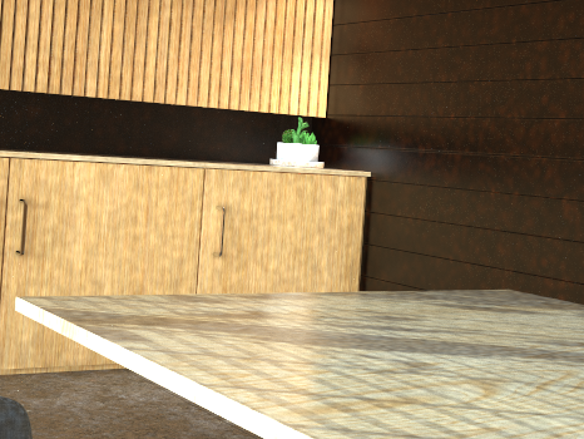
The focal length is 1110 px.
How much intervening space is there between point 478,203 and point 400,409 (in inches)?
185

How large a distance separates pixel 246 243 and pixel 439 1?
1981 mm

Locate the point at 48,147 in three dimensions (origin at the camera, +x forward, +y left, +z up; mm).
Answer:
(7293, 1581, 472)

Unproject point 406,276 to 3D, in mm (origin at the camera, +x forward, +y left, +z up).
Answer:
(7229, -746, -368)

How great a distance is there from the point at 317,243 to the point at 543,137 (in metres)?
1.90

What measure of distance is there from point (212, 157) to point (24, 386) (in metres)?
2.33

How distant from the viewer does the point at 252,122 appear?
8.03 m

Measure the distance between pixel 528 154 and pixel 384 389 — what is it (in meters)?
4.28

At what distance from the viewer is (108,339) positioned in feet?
8.42

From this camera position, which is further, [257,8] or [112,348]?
[257,8]

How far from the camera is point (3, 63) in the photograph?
6890 millimetres

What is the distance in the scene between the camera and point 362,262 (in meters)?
7.67

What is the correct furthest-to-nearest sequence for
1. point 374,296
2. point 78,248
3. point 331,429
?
point 78,248 > point 374,296 > point 331,429

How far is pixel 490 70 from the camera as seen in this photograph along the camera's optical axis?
21.5 ft

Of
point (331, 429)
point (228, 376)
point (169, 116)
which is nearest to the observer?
point (331, 429)

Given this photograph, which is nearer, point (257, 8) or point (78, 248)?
point (78, 248)

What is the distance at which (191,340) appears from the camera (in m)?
2.61

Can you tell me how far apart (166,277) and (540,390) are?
4.81 metres

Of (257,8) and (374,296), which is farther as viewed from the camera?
(257,8)

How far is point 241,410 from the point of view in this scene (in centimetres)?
200

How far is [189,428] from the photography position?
5527mm

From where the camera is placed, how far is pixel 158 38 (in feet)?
24.3

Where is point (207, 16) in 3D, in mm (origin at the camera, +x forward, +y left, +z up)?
(7556, 578, 1383)
